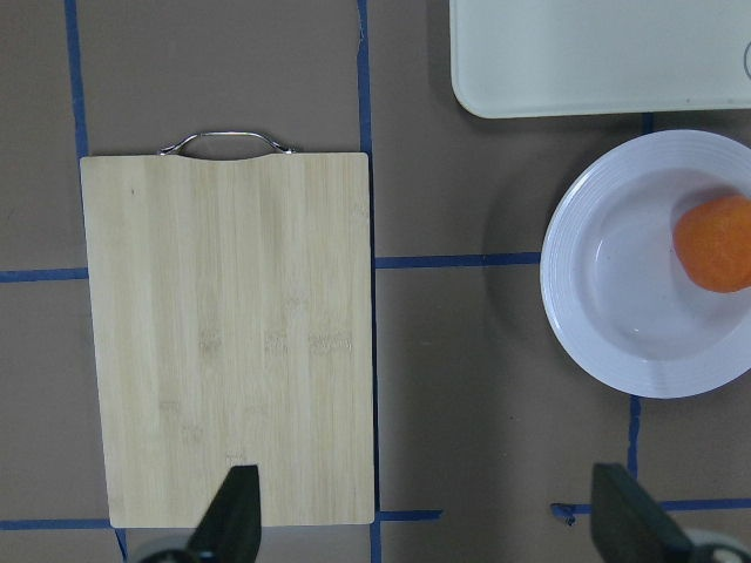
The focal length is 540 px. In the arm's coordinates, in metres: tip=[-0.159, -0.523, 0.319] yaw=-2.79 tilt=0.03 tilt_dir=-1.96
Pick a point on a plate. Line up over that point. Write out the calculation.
Plate: at (645, 331)
Going straight down, the gripper lands at: (388, 315)
Gap right in the picture: about 0.226 m
Gap up in the picture: about -0.017 m
Picture right, in the arm's axes = (cos(yaw), sin(yaw)) = (cos(-2.79), sin(-2.79)) = (-0.939, -0.344)
Picture up, in the arm's axes = (-sin(yaw), cos(yaw)) = (0.344, -0.939)
Move = gap right * picture right + gap up * picture up = 0.226 * (-0.939, -0.344) + (-0.017) * (0.344, -0.939) = (-0.218, -0.062) m
New position = tip + move = (-0.159, -0.523) + (-0.218, -0.062) = (-0.377, -0.585) m
Length of the move = sqrt((-0.218)^2 + (-0.062)^2) = 0.227 m
Lined up to begin with (within 0.02 m)? 0.227 >= 0.02, so no
